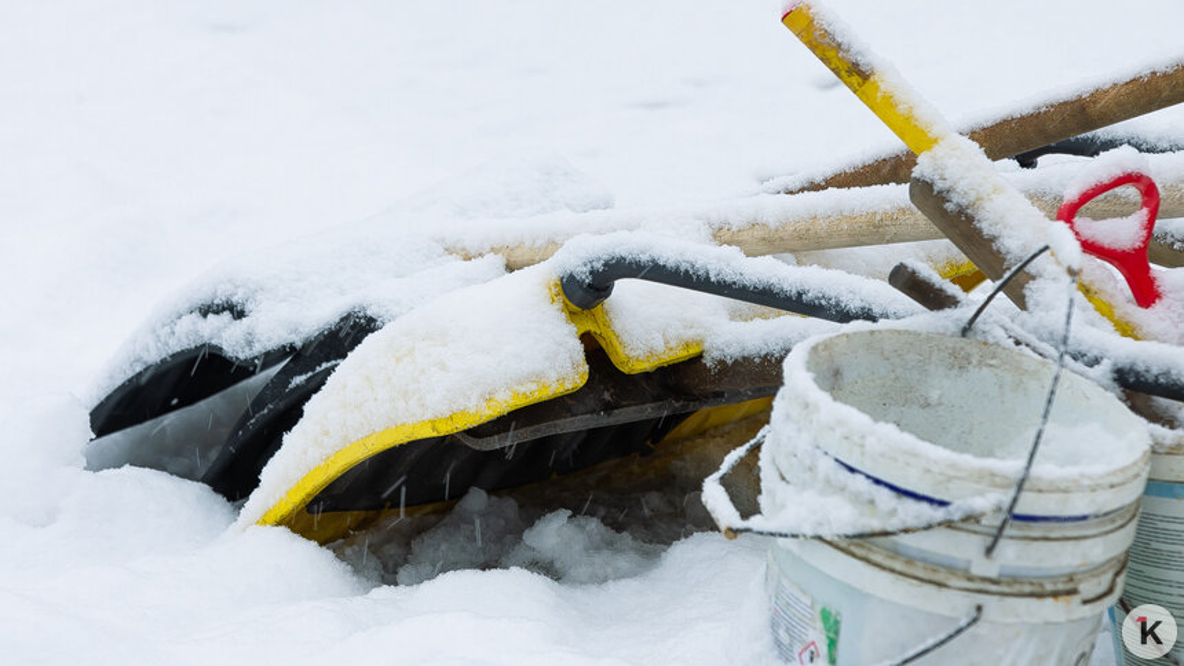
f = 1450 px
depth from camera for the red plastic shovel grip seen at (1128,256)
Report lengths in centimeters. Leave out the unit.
139.9
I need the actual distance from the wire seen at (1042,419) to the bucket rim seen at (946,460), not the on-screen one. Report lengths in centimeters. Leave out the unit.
7.6
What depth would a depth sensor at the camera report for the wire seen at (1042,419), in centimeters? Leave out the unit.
107.3
